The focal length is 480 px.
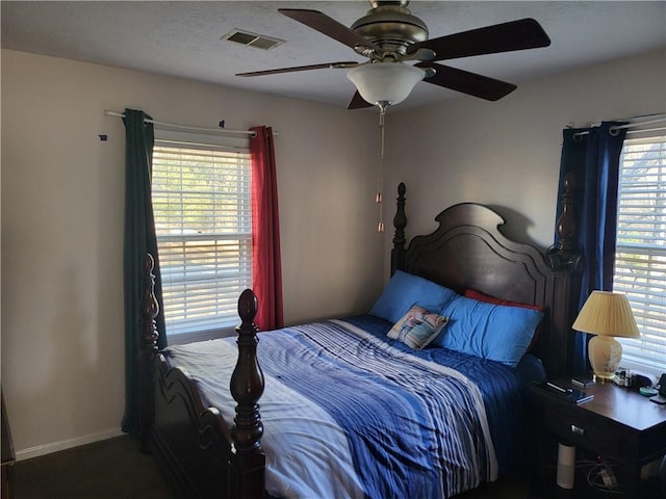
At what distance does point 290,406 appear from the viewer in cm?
213

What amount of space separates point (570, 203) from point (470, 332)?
97cm

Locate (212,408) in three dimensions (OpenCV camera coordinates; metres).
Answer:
(-0.52, 0.68, 2.05)

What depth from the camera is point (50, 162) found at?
2.83 metres

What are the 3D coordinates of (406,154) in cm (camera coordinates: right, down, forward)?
(64, -83, 414)

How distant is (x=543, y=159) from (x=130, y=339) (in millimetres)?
2924

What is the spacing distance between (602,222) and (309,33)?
6.21 ft

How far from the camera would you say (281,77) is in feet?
10.3

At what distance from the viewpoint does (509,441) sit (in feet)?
8.31

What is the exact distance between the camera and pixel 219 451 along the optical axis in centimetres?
190

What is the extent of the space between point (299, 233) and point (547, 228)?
1.85 metres

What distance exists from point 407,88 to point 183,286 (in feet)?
7.56

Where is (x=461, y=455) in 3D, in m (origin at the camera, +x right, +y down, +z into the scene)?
(0.63, 1.01, 2.32)

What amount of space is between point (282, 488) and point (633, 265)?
2254 mm

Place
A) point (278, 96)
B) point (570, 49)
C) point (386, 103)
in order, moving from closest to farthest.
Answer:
point (386, 103)
point (570, 49)
point (278, 96)

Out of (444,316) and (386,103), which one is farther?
(444,316)

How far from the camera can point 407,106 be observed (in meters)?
3.95

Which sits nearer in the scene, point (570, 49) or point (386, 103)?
point (386, 103)

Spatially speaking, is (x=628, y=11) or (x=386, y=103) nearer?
(x=386, y=103)

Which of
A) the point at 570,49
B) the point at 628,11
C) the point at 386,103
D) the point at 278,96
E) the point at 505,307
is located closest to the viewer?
the point at 386,103

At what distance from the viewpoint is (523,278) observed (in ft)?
10.1

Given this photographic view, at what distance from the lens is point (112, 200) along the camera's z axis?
3059 mm

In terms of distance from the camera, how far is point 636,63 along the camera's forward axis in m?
2.64
